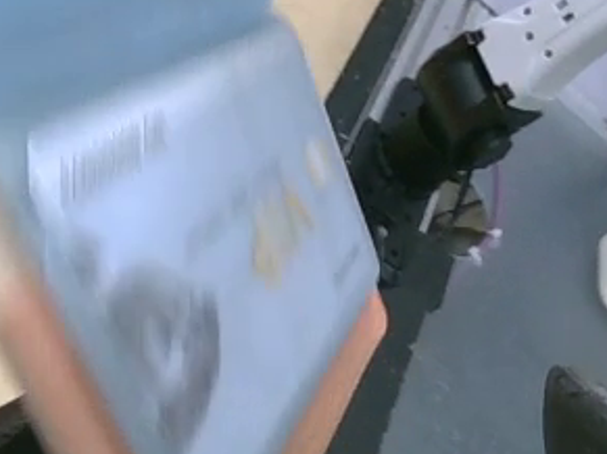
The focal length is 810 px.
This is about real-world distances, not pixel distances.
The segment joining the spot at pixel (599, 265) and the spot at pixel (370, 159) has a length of 28.3 centimetres.
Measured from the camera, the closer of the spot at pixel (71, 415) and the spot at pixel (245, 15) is the spot at pixel (71, 415).
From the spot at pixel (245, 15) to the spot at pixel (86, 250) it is 6.5 centimetres.
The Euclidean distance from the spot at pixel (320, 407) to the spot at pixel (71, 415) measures 7.0 centimetres.
